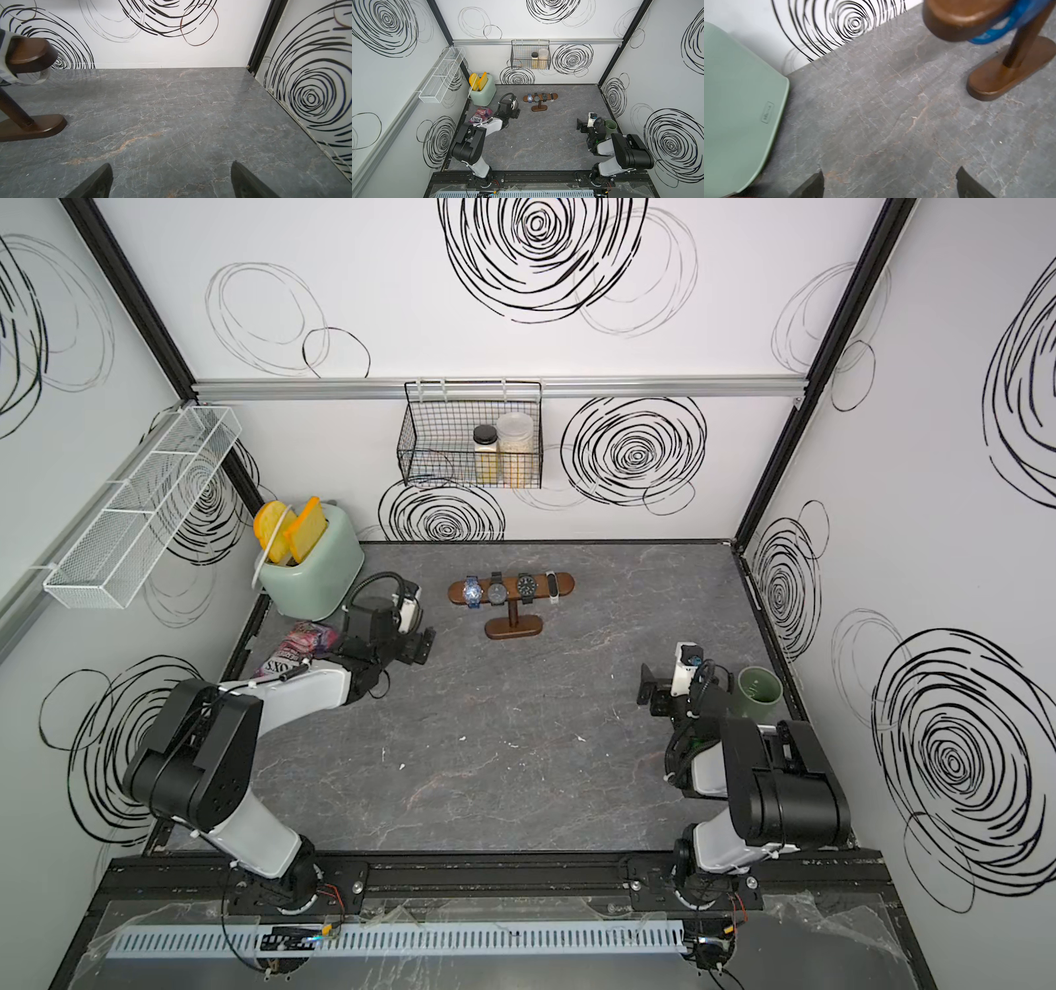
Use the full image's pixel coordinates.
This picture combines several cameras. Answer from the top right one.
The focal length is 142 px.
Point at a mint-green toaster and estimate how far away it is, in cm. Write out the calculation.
Location: (730, 106)
Opposite edges: (738, 42), (738, 192)
Size in the image = 192 - 42 = 150 px
True size ≈ 23.4 cm
Depth = focal length * true size / size in the image = 142 * 23.4 / 150 = 22.2 cm
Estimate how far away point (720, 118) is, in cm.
19.7
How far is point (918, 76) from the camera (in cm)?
25.1
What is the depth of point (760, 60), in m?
0.288
